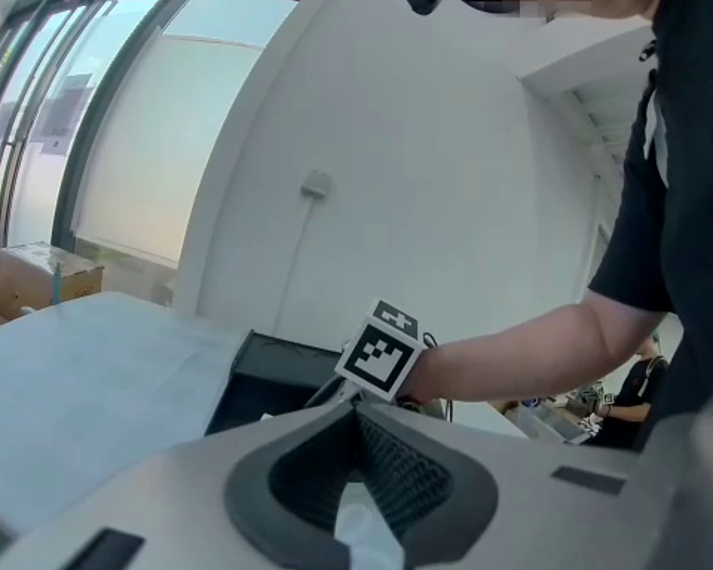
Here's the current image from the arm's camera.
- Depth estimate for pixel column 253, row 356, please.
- Around 35.4 cm
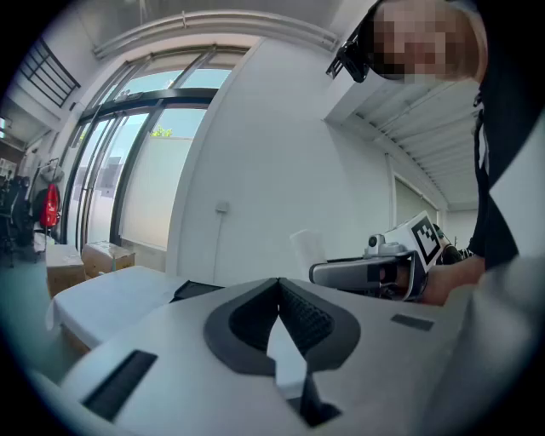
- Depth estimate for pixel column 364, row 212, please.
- Around 121.1 cm
